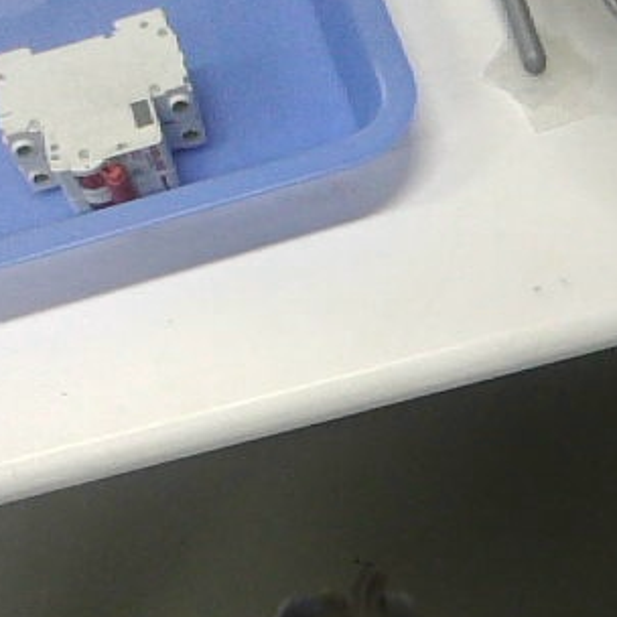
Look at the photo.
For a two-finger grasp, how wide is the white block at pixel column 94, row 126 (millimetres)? 74 millimetres.
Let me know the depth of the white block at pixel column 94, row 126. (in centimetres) 38.0 centimetres.
